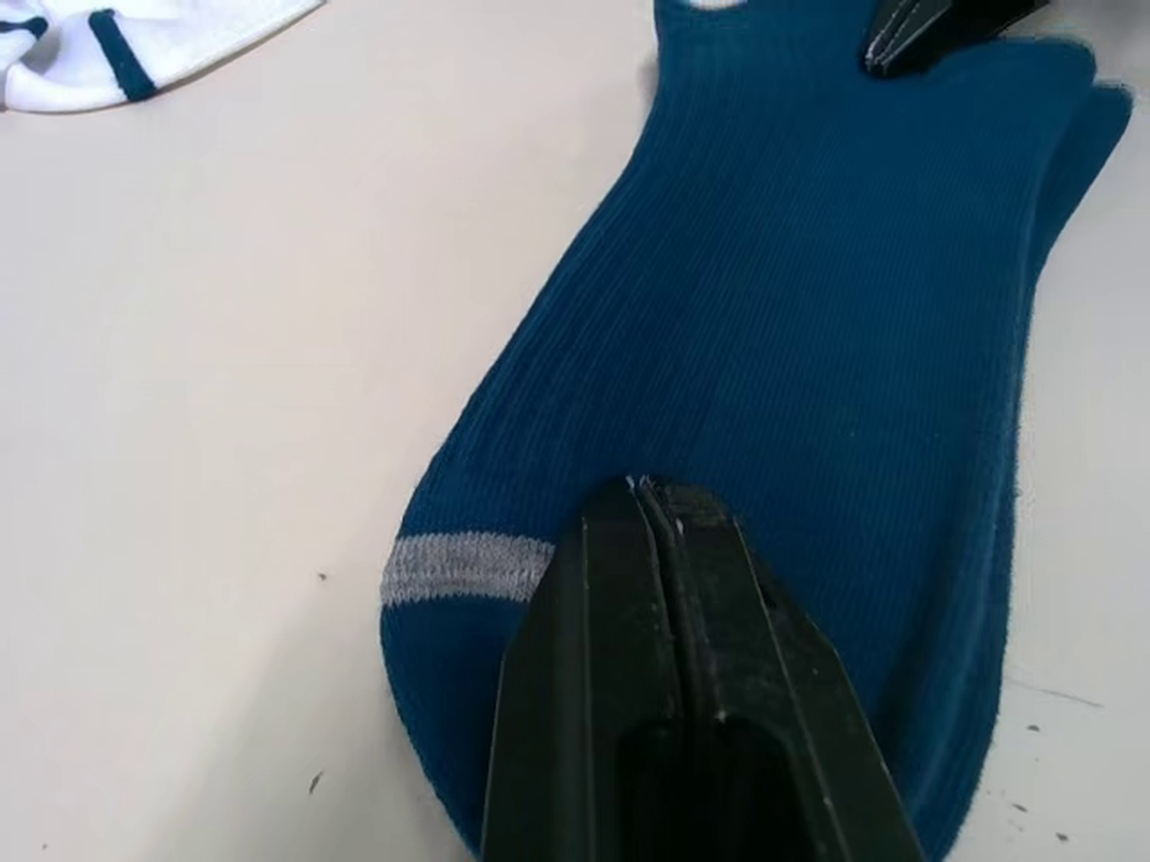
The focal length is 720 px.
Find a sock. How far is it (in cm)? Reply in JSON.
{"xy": [780, 324], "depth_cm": 11.7}
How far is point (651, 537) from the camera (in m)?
0.075
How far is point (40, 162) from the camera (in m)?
0.184
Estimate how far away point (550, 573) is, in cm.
7.2
